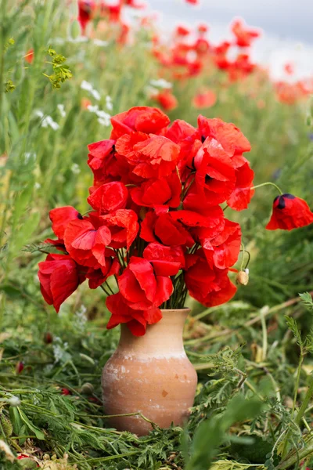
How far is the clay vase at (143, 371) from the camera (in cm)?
179.1
